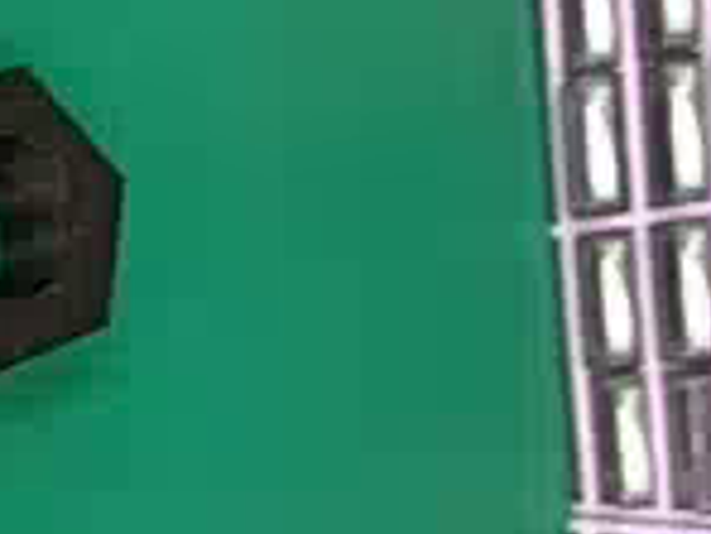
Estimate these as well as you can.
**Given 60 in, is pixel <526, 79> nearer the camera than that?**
Yes.

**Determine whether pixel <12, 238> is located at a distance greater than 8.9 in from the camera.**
Yes.

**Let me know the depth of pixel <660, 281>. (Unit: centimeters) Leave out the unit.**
59.2

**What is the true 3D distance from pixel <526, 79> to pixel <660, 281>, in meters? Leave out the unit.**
0.136

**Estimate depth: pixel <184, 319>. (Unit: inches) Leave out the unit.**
16.5

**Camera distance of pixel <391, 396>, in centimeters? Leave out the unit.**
51.4

